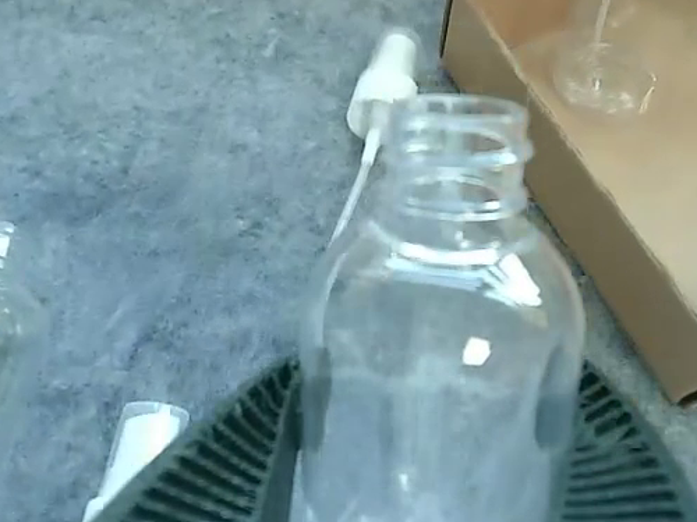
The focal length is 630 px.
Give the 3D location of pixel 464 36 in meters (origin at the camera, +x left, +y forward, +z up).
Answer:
(-0.040, 0.211, 0.077)

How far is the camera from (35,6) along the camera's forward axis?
0.850 ft

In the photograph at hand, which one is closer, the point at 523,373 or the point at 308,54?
the point at 523,373

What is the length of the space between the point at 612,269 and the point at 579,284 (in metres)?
0.02

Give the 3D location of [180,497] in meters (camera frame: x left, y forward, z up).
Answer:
(0.027, 0.105, -0.038)

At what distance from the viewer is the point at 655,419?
0.18 metres

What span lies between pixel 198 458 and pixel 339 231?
107mm

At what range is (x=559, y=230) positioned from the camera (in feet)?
0.65

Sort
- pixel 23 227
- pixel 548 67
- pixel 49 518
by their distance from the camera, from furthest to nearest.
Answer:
pixel 548 67
pixel 23 227
pixel 49 518

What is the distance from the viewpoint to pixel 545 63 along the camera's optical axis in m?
0.24

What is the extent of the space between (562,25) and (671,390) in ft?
0.48

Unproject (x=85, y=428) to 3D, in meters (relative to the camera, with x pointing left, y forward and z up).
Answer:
(0.073, 0.181, -0.046)

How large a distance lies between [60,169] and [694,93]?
23.2 centimetres

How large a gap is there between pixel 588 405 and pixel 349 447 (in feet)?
0.16

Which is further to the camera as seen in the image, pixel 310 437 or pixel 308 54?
pixel 308 54

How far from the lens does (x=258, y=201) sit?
8.45 inches

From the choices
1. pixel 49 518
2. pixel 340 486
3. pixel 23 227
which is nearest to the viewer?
pixel 340 486

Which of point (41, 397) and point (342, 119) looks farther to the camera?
point (342, 119)

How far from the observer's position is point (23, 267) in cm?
20.5

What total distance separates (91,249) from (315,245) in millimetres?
71

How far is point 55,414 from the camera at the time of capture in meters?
0.18

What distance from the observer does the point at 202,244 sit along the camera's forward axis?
207mm

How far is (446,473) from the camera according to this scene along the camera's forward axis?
0.403 ft
